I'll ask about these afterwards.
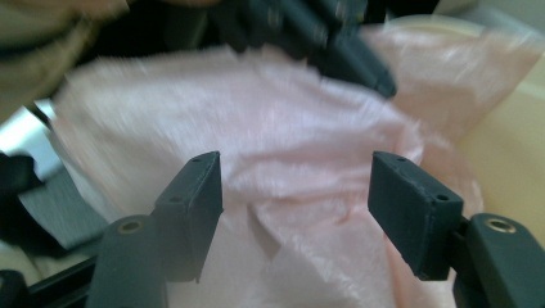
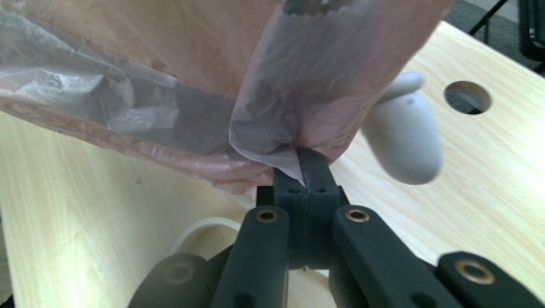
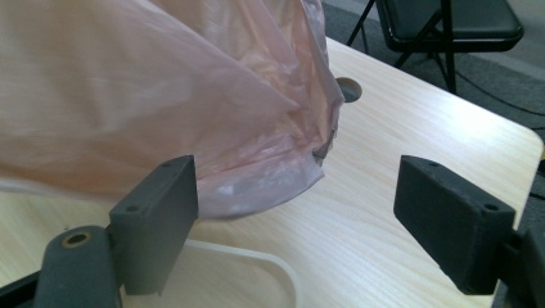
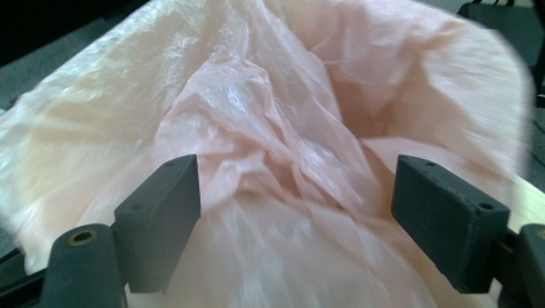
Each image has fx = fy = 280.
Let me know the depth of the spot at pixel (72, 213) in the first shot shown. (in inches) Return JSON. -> {"result_in": 45.0}
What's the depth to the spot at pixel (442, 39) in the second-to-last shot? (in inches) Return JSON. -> {"result_in": 31.0}
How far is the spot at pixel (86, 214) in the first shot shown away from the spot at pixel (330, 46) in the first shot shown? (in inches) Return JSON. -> {"result_in": 51.7}
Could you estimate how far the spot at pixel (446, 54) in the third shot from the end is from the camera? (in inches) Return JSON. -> {"result_in": 14.0}
